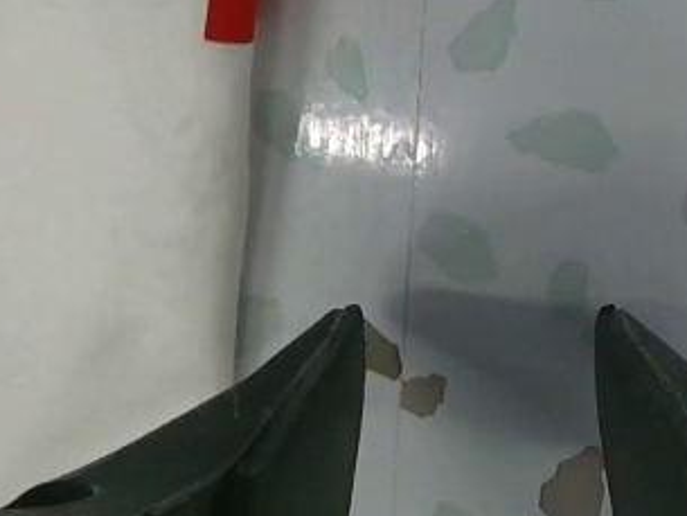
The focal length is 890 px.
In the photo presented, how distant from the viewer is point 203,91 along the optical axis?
0.16m

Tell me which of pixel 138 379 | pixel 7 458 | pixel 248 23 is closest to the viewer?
pixel 248 23

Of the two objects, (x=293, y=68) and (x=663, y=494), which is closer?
(x=663, y=494)

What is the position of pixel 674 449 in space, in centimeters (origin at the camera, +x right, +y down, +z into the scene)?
(3.3, 1.9, 8.6)

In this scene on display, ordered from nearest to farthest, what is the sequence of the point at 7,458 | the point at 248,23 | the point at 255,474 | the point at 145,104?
the point at 255,474, the point at 248,23, the point at 145,104, the point at 7,458

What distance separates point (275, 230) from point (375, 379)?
33 mm

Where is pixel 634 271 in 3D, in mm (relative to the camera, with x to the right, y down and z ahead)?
(48, 2, 142)

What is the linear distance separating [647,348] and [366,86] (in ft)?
0.21

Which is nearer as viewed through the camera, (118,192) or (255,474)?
(255,474)

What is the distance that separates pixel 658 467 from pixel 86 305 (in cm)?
12.4

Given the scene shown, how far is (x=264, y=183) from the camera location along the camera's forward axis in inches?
6.33

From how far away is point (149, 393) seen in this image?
0.19 m

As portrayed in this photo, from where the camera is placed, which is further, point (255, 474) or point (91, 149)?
point (91, 149)

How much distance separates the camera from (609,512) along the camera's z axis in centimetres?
16.0

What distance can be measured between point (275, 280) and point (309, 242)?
1.1 cm

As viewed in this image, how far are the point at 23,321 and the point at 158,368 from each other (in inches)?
1.19

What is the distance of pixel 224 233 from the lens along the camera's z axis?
0.17 metres

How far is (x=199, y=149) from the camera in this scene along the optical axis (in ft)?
0.53

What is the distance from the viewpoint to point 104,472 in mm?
86

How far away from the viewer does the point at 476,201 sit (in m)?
0.15

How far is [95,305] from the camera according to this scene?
0.603ft

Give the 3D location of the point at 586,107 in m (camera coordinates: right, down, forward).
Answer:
(0.038, -0.024, 0.135)

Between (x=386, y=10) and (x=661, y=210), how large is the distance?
0.06 m
